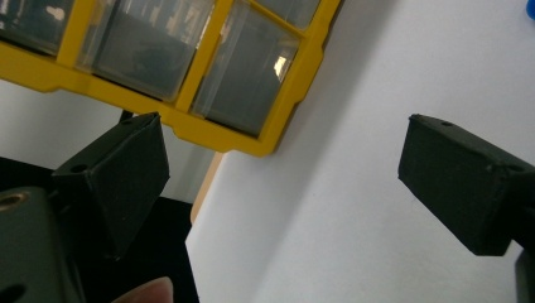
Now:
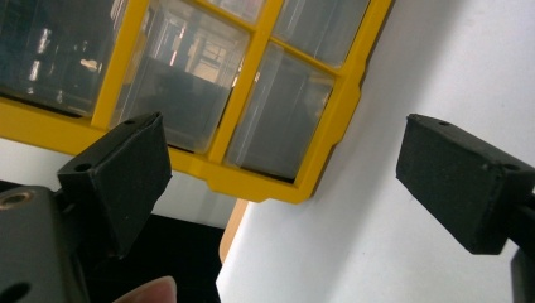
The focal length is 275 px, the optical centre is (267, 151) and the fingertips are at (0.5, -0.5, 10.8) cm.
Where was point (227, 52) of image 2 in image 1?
[197, 2]
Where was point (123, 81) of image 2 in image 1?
[88, 23]
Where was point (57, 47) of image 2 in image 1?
out of view
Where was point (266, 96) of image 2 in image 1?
[233, 49]
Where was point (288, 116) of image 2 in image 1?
[253, 73]
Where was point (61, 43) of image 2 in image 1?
out of view
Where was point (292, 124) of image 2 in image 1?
[257, 80]
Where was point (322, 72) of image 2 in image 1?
[287, 32]
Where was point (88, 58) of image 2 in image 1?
[54, 6]
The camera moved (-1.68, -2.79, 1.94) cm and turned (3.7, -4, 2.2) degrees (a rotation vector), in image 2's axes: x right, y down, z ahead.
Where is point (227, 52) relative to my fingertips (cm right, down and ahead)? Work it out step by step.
In image 1: (197, 2)
Lens distortion: small
Without the rotation = (197, 2) rotated by (-3.7, 4, -2.2) degrees = (214, 29)
Parallax in y = 29 - 52 = -23 px
Pixels from centre = 29 - 151 = -122 px
Depth = (focal length · move down - pixels from centre · move ahead) / parallax = (275 · (-2.79) - (-122) · 1.94) / (-23) = (-767.25 - (-236.68)) / (-23) = -530.57 / (-23) = 23.1 cm
Right of the camera = (x - centre x) · depth / focal length = (227 - 267) · 23.1 / 275 = -3.4 cm
Down from the camera = (y - centre y) · depth / focal length = (52 - 151) · 23.1 / 275 = -8.3 cm
From the fingertips = (right, down, depth) - fingertips = (-3.4, -8.3, 23.1) - (0.5, -0.5, 10.8) = (-3.9, -7.8, 12.3) cm
Is that point where the fingertips would close? no
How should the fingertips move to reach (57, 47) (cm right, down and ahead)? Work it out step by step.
In image 1: out of view, so can't triangulate
Depth by eye ≈ 19.4 cm
Right of the camera ≈ -15.0 cm
Down from the camera ≈ -7.5 cm
From the fingertips = (right, down, depth) - fingertips = (-15.0, -7.5, 19.4) - (0.5, -0.5, 10.8) = (-15.5, -7.0, 8.6) cm
Is that point where the fingertips would close? no
